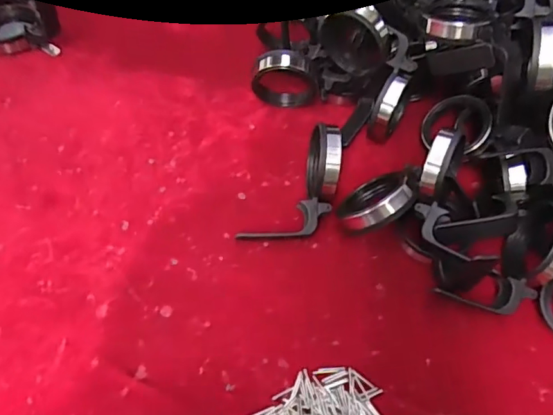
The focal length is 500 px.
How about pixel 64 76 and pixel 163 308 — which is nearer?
pixel 163 308

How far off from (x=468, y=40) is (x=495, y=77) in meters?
0.042

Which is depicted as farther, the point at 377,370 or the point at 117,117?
the point at 117,117

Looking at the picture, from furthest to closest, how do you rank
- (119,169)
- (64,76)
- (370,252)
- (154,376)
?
(64,76)
(119,169)
(370,252)
(154,376)

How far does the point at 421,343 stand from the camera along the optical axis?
0.390 metres

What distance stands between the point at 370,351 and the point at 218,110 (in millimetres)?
302

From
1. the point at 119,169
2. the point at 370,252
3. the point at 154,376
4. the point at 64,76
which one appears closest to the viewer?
the point at 154,376

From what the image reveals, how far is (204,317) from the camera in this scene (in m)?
0.404

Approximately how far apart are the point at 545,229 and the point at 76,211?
421mm

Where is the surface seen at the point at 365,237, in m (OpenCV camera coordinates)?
(0.080, 0.027, 0.448)

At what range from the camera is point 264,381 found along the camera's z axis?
0.374 m

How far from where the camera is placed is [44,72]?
563 millimetres

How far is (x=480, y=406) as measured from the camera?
363 millimetres

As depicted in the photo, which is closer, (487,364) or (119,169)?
(487,364)

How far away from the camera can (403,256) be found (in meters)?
0.438

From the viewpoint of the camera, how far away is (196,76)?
0.573 m

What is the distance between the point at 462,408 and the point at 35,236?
14.75 inches

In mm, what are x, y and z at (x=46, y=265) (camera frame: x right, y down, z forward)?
(-191, 48, 425)

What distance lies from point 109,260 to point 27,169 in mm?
134

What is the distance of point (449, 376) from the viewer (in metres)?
0.375

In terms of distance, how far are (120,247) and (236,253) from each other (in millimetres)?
100

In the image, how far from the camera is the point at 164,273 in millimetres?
424

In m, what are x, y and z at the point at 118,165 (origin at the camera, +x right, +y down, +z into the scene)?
(-0.153, -0.041, 0.491)
